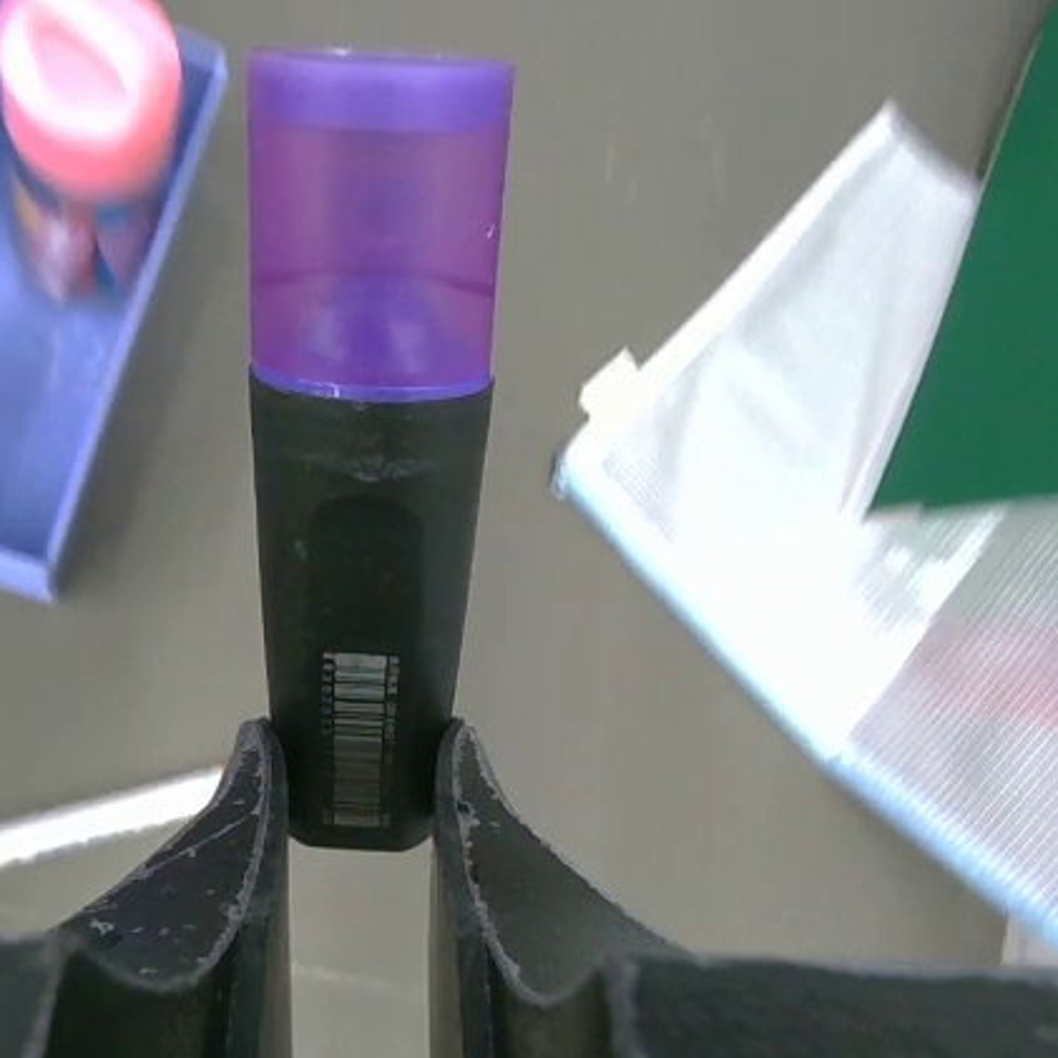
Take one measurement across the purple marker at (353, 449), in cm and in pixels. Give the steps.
True span ≈ 2.6 cm
Edge pixels: (255, 449), (483, 449)
Span in pixels = 483 - 255 = 228 px
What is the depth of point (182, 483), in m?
0.351
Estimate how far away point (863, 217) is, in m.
0.428
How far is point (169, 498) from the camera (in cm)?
34.9
